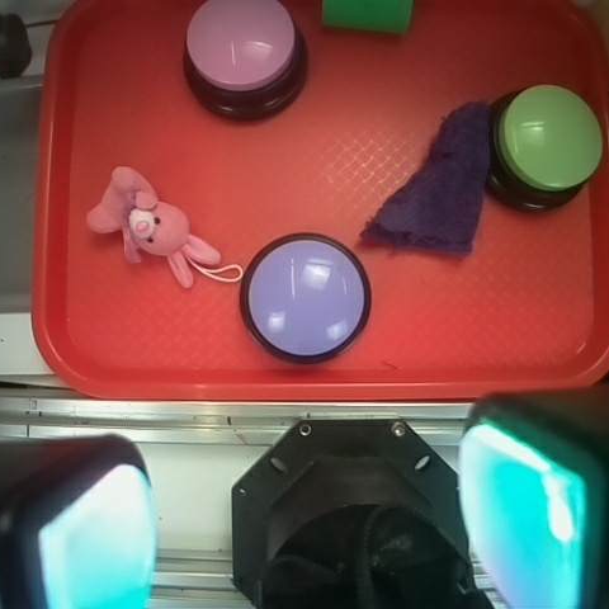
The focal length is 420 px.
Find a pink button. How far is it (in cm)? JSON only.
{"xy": [244, 50], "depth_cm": 26.0}
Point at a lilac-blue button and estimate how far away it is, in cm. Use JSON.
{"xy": [303, 294], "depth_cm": 25.5}
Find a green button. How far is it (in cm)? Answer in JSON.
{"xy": [544, 137], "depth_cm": 26.7}
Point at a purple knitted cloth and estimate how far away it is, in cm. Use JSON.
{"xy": [437, 197], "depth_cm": 27.4}
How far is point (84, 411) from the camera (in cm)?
28.0
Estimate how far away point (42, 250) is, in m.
0.27
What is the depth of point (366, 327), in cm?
28.6
